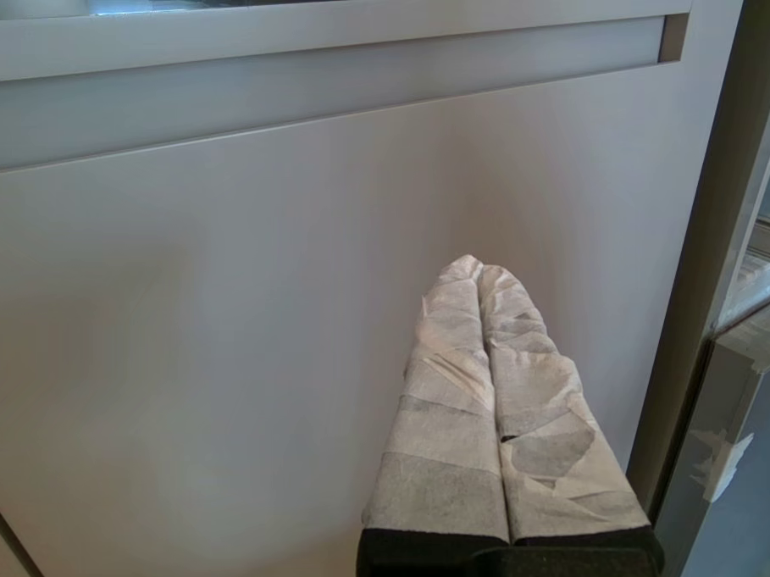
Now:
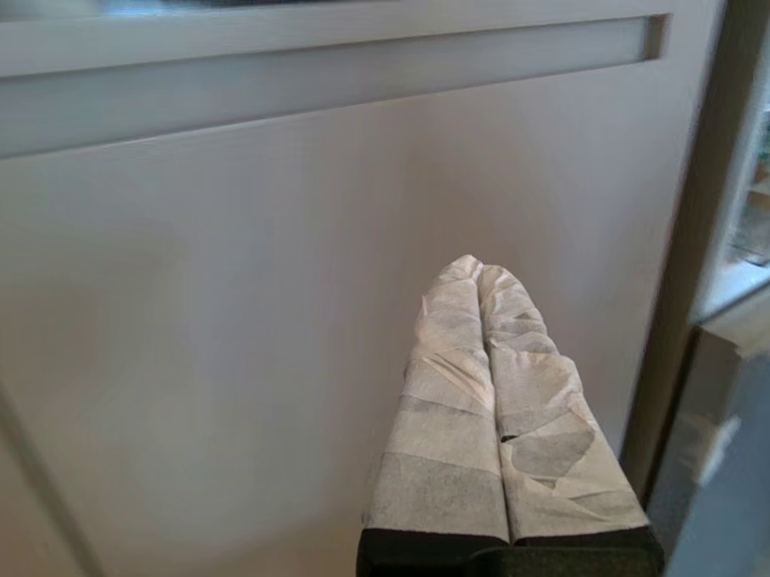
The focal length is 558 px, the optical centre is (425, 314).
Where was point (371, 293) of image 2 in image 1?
[382, 306]
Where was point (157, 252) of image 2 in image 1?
[158, 267]
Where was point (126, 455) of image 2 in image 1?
[125, 478]
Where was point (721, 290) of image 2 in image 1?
[736, 301]
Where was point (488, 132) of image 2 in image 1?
[504, 138]
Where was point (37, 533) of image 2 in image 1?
[31, 560]
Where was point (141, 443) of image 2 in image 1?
[140, 465]
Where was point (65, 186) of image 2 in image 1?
[60, 198]
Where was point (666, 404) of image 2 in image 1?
[678, 414]
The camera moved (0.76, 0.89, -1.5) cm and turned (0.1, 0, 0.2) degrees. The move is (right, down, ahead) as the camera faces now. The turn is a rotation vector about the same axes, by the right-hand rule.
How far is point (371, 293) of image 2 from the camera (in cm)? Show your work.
In image 1: (382, 306)
Lens distortion: small
Corrected for the turn = (382, 306) rotated by (-0.1, 0, -0.2) degrees = (382, 307)
Disparity in y = 307 - 293 = 14 px
Pixels from centre = 307 - 314 = -7 px
Depth = (focal length * move down - pixels from centre * move ahead) / disparity = (558 * 0.89 - (-7) * (-1.5)) / 14 = (496.62 - 10.5) / 14 = 486.12 / 14 = 34.7 cm
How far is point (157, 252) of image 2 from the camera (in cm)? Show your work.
In image 1: (158, 267)
Lens distortion: small
Corrected for the turn = (158, 267) rotated by (-0.1, 0, -0.2) degrees = (158, 269)
Disparity in y = 269 - 252 = 17 px
Pixels from centre = 269 - 314 = -45 px
Depth = (focal length * move down - pixels from centre * move ahead) / disparity = (558 * 0.89 - (-45) * (-1.5)) / 17 = (496.62 - 67.5) / 17 = 429.12 / 17 = 25.2 cm
